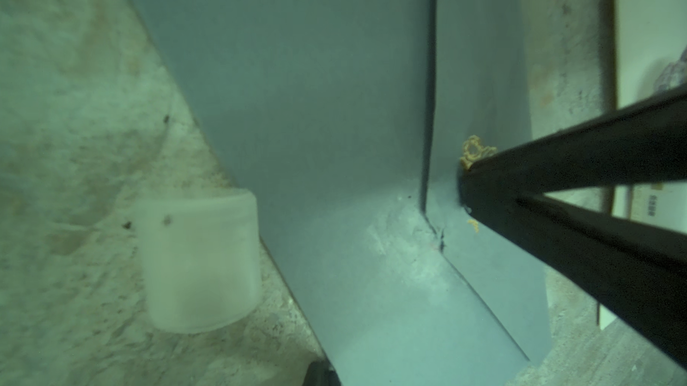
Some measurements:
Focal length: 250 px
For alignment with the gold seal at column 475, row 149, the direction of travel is right.
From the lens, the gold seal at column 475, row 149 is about 9.3 centimeters away.
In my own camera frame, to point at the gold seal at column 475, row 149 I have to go up.
